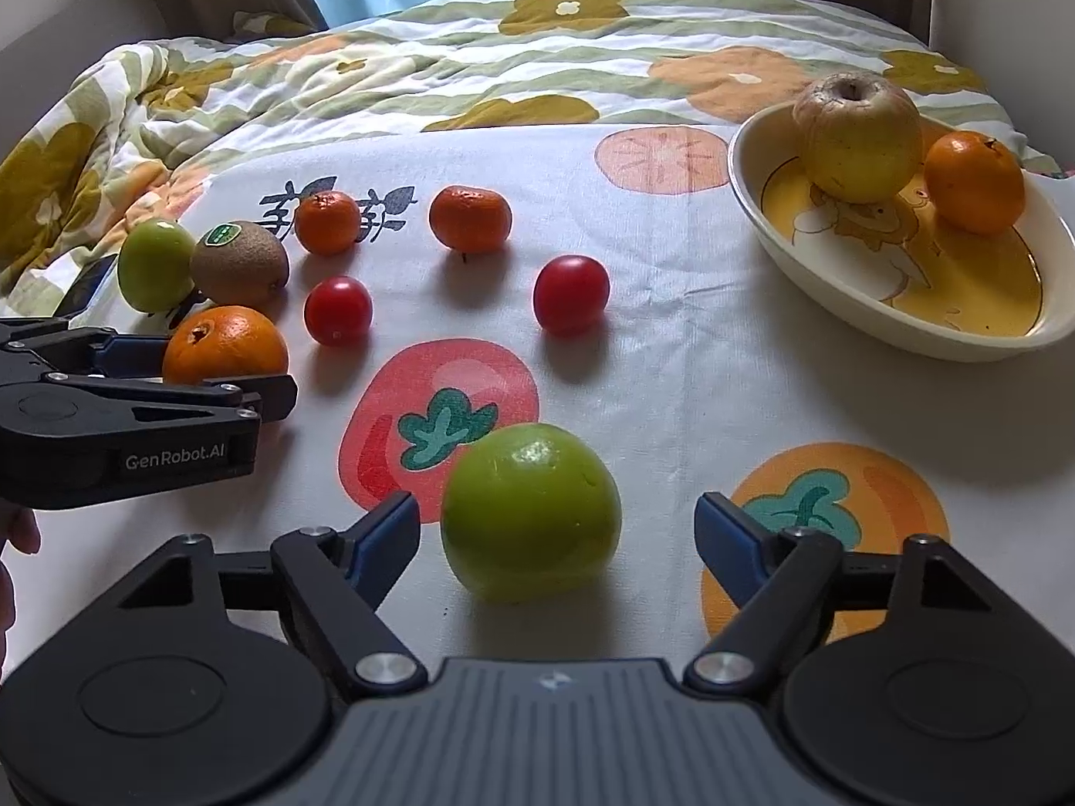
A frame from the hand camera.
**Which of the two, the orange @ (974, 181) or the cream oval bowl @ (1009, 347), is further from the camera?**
The orange

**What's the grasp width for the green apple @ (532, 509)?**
4.2 centimetres

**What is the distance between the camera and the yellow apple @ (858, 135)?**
22.6 centimetres

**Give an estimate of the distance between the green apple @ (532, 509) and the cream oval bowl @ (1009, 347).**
18.7 centimetres

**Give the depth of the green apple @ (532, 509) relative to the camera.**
12.2 centimetres

